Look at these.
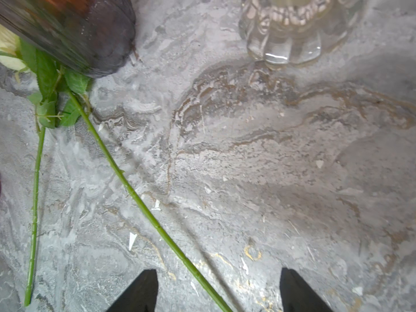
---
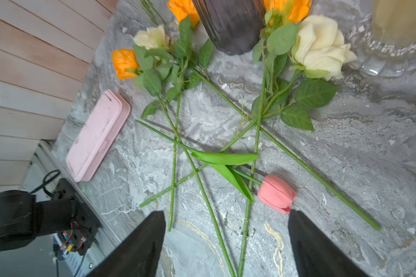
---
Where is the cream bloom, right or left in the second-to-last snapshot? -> left
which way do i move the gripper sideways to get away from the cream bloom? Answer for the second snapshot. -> left
